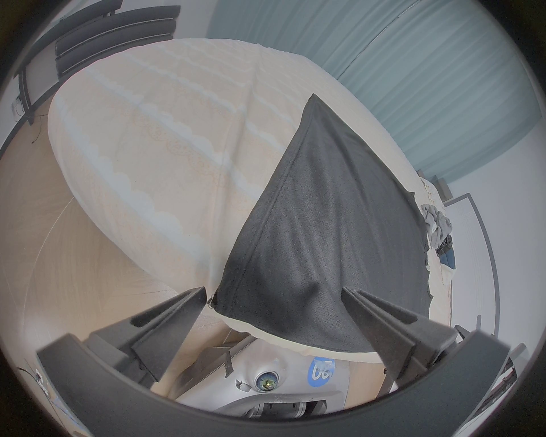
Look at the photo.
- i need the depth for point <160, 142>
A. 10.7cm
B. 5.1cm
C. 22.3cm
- A.
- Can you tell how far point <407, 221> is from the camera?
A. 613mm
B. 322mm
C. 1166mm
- B.
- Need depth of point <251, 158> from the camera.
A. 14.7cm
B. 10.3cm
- A.
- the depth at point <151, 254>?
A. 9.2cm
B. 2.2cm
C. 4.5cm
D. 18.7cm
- A.
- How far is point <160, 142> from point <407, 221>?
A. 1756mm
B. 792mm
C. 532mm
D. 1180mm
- C.
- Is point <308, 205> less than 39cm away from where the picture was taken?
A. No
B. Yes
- B.
